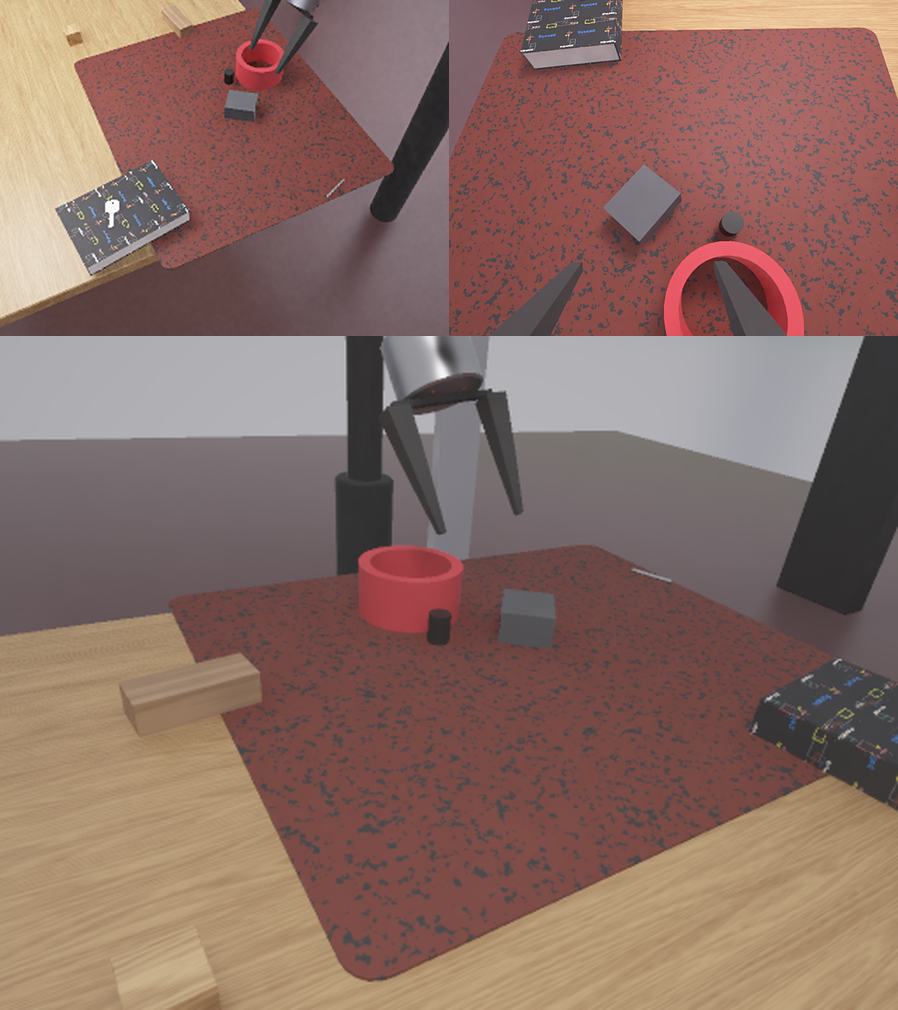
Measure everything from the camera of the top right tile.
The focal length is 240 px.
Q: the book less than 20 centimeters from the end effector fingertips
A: no
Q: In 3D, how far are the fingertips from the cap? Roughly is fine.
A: 9 centimeters
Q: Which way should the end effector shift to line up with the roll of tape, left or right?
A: right
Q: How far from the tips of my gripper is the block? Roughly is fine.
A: 8 centimeters
